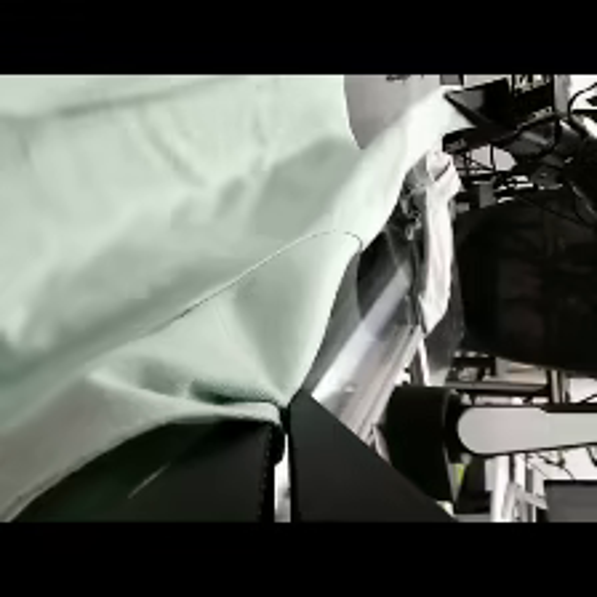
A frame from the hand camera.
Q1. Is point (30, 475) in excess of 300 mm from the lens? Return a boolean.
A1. false

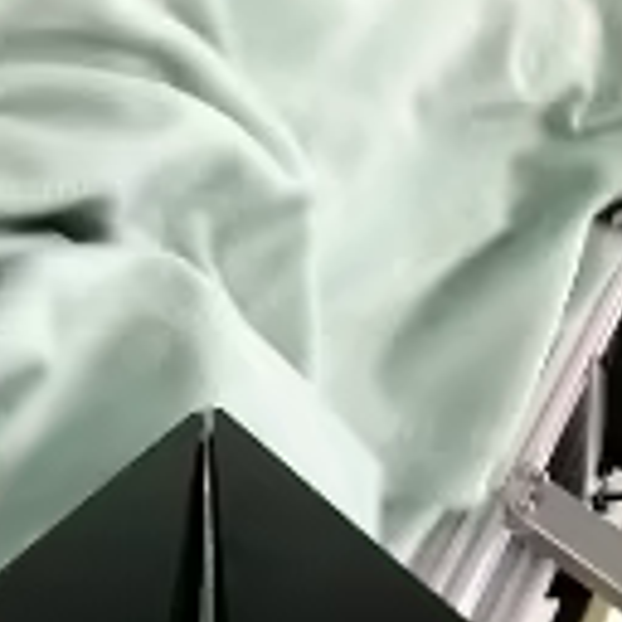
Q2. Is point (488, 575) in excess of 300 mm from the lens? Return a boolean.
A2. true

